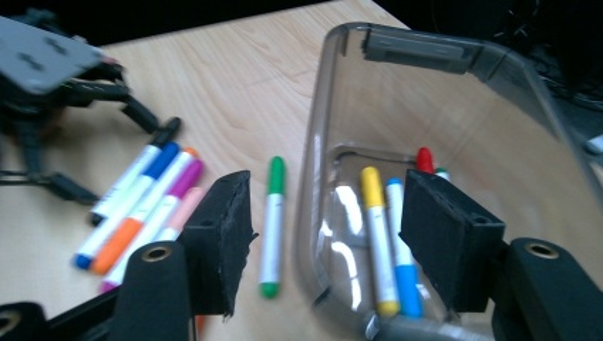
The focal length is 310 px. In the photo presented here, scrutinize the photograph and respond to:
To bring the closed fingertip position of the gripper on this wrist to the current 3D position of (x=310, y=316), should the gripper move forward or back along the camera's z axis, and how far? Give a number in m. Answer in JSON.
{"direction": "forward", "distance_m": 0.125}

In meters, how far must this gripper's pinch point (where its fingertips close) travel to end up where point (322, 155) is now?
0.055

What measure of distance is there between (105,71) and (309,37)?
0.288m

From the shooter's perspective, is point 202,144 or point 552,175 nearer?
point 552,175

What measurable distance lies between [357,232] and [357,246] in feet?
0.045

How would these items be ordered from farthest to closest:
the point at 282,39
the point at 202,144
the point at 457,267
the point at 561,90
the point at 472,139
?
the point at 561,90, the point at 282,39, the point at 202,144, the point at 472,139, the point at 457,267

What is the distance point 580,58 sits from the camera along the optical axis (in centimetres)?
138.5

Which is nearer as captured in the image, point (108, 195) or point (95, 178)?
point (108, 195)

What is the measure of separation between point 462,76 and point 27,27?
1.096 feet

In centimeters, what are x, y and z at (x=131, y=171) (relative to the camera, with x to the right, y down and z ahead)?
(-15.7, 0.1, 28.5)

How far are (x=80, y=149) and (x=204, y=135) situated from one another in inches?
4.84

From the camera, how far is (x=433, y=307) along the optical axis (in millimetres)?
248

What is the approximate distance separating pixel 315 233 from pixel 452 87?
22.1 cm

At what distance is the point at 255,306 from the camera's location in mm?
239

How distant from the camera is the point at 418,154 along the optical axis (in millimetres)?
325

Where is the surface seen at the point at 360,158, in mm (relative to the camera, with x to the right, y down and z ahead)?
(65, -13, 335)

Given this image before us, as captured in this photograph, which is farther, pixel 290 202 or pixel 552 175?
pixel 290 202

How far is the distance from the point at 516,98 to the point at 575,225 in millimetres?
107

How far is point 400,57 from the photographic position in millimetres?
269

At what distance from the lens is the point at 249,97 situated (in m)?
0.380

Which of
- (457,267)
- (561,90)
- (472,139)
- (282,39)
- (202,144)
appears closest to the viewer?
(457,267)

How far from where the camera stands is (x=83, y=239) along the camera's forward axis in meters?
0.258

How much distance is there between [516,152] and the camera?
0.236 m

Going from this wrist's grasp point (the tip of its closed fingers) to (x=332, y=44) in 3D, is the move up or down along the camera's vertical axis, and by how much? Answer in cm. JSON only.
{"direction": "up", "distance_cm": 10.2}

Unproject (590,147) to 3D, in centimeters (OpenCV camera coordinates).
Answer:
(120.9, -9.8, 128.0)

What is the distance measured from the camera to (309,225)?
0.142 metres

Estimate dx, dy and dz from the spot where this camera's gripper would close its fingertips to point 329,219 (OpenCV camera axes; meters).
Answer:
(0.017, 0.039, 0.175)
